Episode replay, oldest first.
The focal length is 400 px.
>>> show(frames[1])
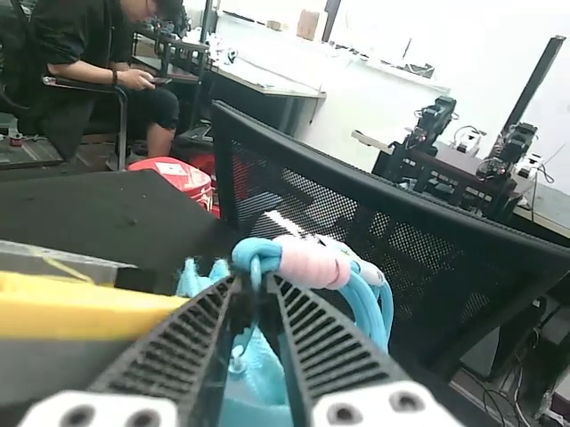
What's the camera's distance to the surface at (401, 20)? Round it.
2.2 metres.

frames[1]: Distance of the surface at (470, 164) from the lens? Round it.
1.2 metres.

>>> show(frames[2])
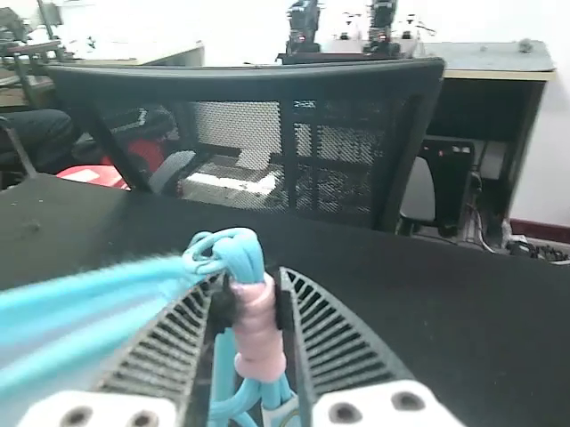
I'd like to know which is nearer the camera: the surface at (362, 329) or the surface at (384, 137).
The surface at (362, 329).

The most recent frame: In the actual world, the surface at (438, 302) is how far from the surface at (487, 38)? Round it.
1.2 metres.

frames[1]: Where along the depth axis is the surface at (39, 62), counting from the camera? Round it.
1.4 metres.

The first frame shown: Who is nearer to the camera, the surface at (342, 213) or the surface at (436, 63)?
The surface at (342, 213).

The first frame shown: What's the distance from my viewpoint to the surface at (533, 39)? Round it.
1.8 metres.

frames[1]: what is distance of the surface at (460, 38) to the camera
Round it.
2.0 metres.

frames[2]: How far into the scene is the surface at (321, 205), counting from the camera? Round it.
0.5 metres.

